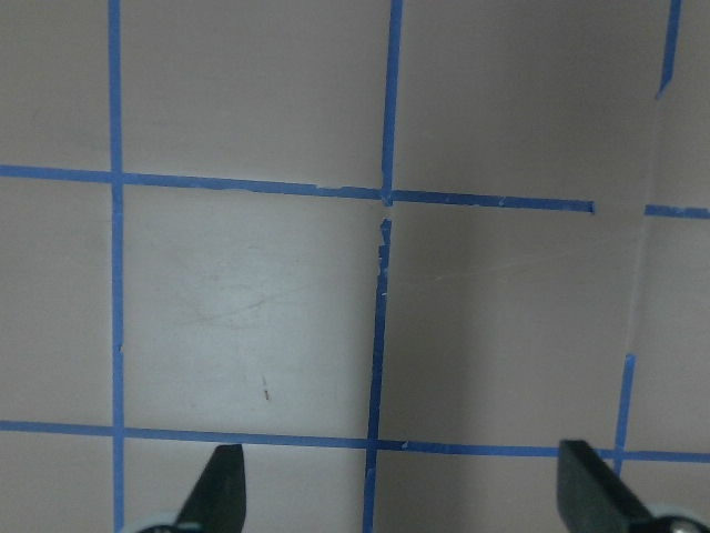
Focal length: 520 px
The estimated depth of the surface at (107,86) from the camera is 44.5 cm.
By my estimate, the surface at (137,338) is 48.3 cm from the camera.
From where the picture was taken, the surface at (314,100) is about 45.1 cm away.
The surface at (48,329) lies at a distance from the surface at (488,185) of about 42.6 cm.
The depth of the surface at (579,345) is 49.5 cm.
